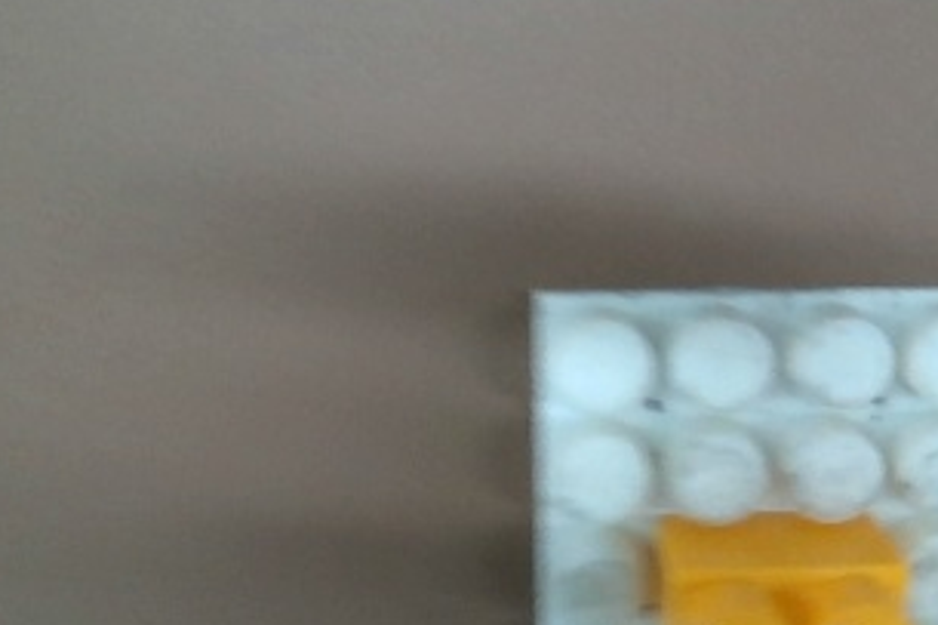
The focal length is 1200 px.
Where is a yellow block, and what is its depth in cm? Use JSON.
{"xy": [767, 595], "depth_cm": 30.6}
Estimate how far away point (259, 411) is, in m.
0.336
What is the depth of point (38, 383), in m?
0.330
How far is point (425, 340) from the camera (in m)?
0.332
